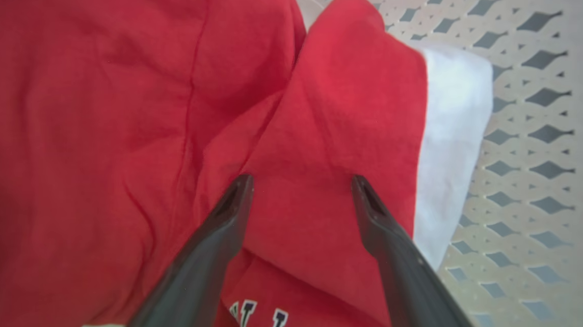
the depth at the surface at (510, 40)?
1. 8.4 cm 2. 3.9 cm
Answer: 1. 8.4 cm
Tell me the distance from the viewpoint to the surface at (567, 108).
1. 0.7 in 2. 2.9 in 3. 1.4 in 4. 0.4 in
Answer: 2. 2.9 in
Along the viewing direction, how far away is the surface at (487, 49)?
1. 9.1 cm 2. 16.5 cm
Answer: 1. 9.1 cm
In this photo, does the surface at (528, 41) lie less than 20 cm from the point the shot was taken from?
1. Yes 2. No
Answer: 1. Yes
